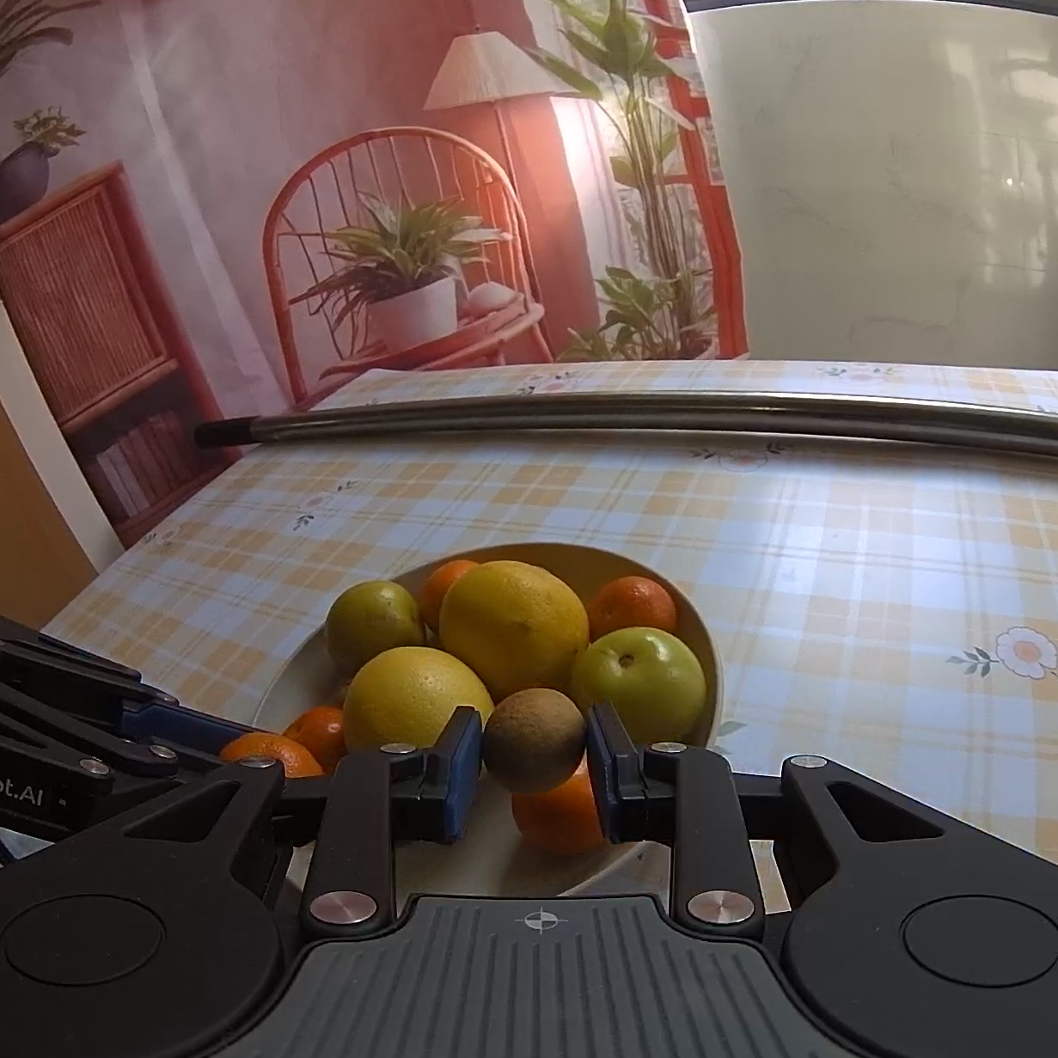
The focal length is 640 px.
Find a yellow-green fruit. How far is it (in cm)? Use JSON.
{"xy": [402, 699], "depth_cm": 21.5}
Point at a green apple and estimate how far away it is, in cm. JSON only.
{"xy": [646, 672], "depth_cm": 21.1}
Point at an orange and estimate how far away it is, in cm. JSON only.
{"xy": [627, 602], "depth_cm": 25.5}
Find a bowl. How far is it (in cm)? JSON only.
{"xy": [493, 862], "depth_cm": 20.9}
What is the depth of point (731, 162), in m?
1.101
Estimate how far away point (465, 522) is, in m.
0.409
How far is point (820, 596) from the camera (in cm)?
27.7
